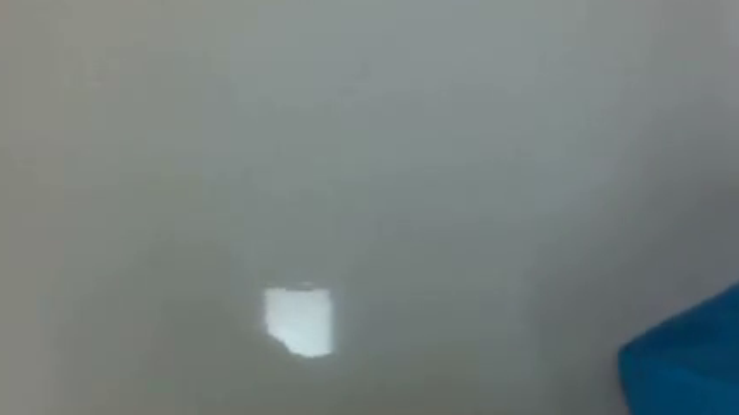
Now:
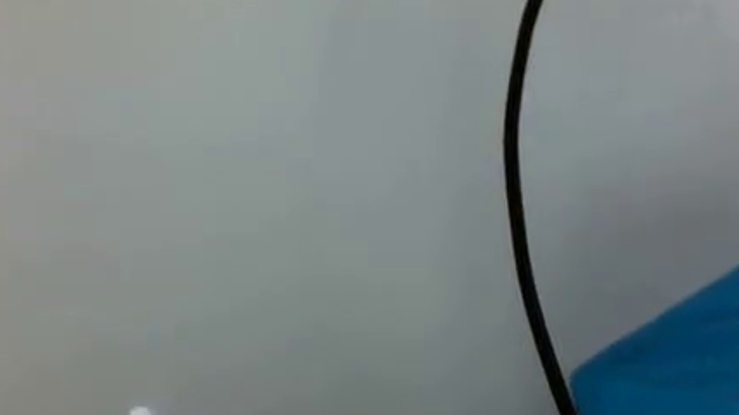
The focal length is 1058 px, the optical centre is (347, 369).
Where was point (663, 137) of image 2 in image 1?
out of view
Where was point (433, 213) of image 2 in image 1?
out of view
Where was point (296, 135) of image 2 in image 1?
out of view
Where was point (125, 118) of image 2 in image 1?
out of view
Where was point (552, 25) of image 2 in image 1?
out of view
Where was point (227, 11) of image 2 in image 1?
out of view
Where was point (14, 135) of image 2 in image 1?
out of view
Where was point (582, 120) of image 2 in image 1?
out of view
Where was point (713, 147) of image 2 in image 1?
out of view
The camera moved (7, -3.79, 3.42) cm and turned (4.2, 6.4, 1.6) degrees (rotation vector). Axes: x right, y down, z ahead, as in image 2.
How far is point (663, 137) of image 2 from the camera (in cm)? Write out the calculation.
In image 1: out of view, so can't triangulate
Depth ≈ 16.2 cm
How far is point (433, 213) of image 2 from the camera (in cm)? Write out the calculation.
In image 1: out of view, so can't triangulate
Depth ≈ 15.1 cm
